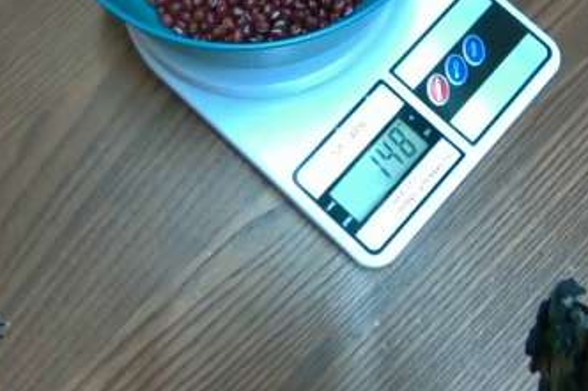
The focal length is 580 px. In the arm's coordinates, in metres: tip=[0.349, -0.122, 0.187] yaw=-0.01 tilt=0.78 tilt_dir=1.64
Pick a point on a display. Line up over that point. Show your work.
Display: pixel (392, 149)
Spot straight below the gripper: (295, 316)
Error right in the picture ≈ 0.048 m
Error up in the picture ≈ 0.077 m
Picture right, in the arm's axes = (cos(yaw), sin(yaw)) = (cos(-0.01), sin(-0.01)) = (1.000, -0.010)
Picture up, in the arm's axes = (-sin(yaw), cos(yaw)) = (0.010, 1.000)
Move = error right * picture right + error up * picture up = 0.048 * (1.000, -0.010) + 0.077 * (0.010, 1.000) = (0.049, 0.077) m
New position = tip + move = (0.349, -0.122) + (0.049, 0.077) = (0.398, -0.045) m
Distance to move = sqrt(0.049^2 + 0.077^2) = 0.091 m
Lined up already (within 0.02 m)? 0.091 >= 0.02, so no
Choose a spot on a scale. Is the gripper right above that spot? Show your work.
Scale: pixel (502, 82)
Spot straight below the gripper: (295, 316)
Error right in the picture ≈ 0.105 m
Error up in the picture ≈ 0.113 m
Picture right, in the arm's axes = (cos(yaw), sin(yaw)) = (cos(-0.01), sin(-0.01)) = (1.000, -0.010)
Picture up, in the arm's axes = (-sin(yaw), cos(yaw)) = (0.010, 1.000)
Move = error right * picture right + error up * picture up = 0.105 * (1.000, -0.010) + 0.113 * (0.010, 1.000) = (0.106, 0.112) m
New position = tip + move = (0.349, -0.122) + (0.106, 0.112) = (0.455, -0.010) m
Distance to move = sqrt(0.106^2 + 0.112^2) = 0.154 m
Lined up (within 0.02 m)? 0.154 >= 0.02, so no
